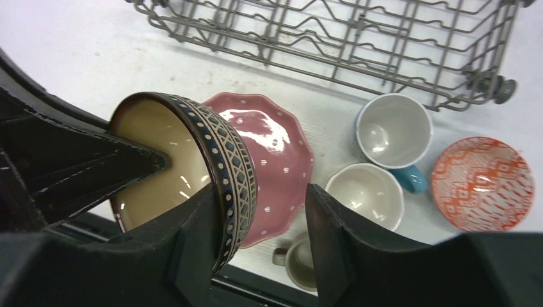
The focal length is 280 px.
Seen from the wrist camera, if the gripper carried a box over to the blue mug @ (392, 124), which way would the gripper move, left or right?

Right.

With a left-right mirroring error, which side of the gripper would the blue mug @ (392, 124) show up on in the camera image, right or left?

Left.

